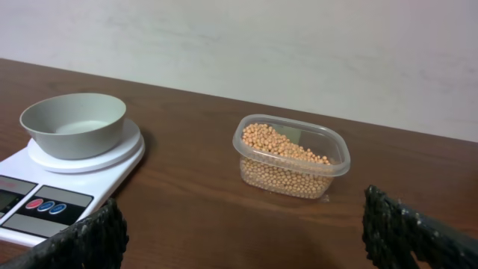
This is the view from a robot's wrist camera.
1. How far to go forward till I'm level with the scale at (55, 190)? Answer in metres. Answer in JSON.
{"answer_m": 0.154}
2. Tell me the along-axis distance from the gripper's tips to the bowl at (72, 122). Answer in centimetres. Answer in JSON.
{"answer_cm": 26.1}
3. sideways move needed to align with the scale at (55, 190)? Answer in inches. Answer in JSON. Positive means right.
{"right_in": -8.4}
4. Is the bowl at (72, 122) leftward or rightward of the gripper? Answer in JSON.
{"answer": "left"}
